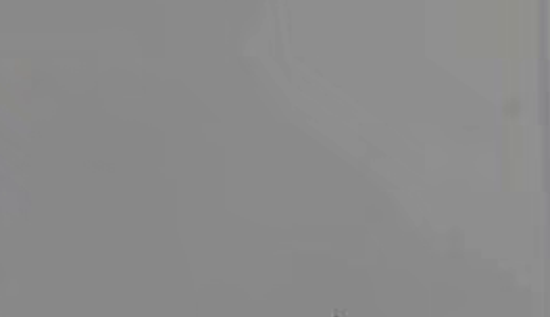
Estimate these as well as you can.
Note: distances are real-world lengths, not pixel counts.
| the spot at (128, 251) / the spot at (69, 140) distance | 0.10 metres |
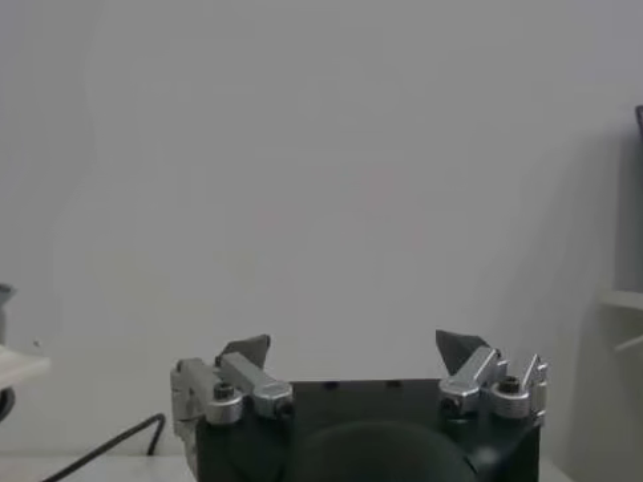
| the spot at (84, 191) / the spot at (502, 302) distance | 0.55 metres |
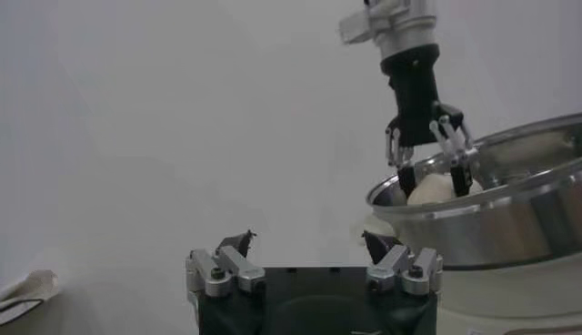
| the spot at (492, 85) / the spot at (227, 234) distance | 0.70 metres |
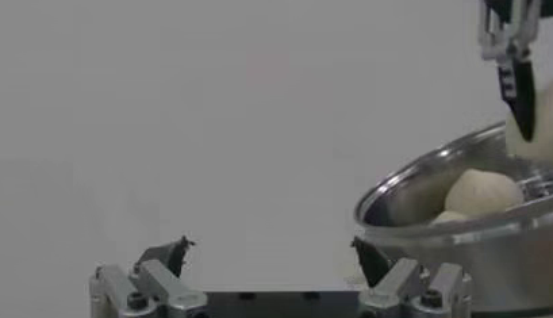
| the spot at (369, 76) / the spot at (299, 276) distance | 0.33 metres |
